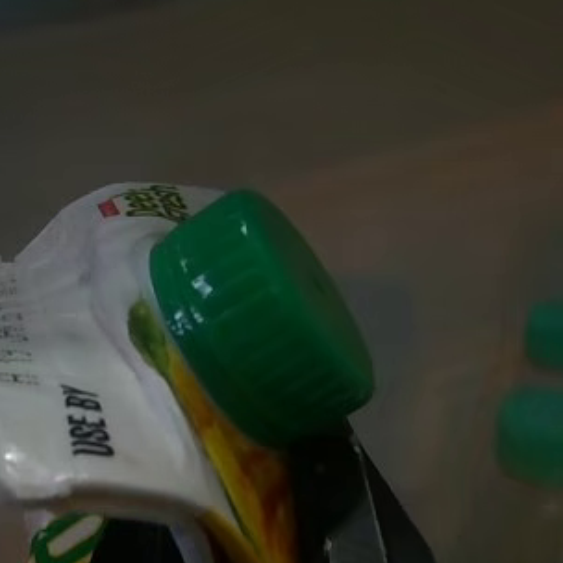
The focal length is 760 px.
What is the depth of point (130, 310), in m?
0.07
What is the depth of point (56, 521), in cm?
8.3
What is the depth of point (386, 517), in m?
0.07
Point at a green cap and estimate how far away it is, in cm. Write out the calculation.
Location: (262, 326)
Endpoints: (192, 217), (327, 427)
Size in the image = sqrt((327 - 192)^2 + (427 - 217)^2) = 250 px
Actual size: about 2.4 cm
Depth = focal length * actual size / size in the image = 760 * 2.4 / 250 = 7.3 cm
